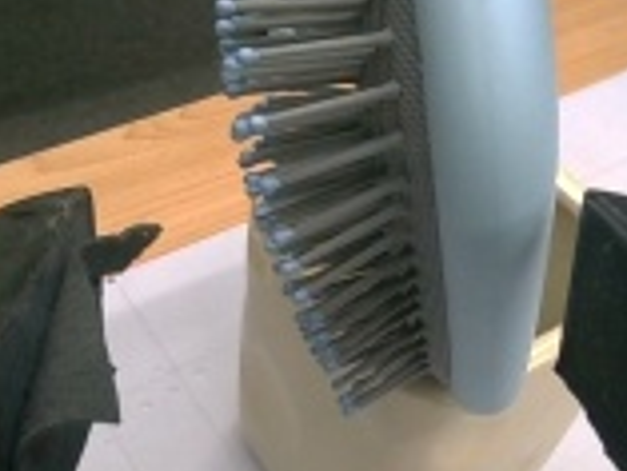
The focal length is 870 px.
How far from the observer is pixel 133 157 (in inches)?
15.90

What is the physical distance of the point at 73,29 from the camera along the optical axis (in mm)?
1571

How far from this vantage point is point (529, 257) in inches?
5.06

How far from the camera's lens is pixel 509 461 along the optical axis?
229 mm

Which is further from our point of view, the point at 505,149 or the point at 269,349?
the point at 269,349

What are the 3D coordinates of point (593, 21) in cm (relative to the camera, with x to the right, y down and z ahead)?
(16.3, -12.3, 52.1)

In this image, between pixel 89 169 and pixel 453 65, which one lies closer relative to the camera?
pixel 453 65

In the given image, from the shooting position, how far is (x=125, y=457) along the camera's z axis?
279 millimetres

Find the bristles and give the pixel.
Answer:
(325, 133)

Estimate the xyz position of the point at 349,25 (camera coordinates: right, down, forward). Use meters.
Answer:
(0.005, -0.030, 0.129)

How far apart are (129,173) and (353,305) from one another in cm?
27.2

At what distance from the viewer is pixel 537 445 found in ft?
0.771

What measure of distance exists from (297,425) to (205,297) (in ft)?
0.350

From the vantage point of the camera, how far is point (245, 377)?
25.7 centimetres

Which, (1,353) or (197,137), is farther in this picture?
(197,137)

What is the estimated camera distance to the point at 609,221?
0.106 metres

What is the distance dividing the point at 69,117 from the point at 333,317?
134.5 cm
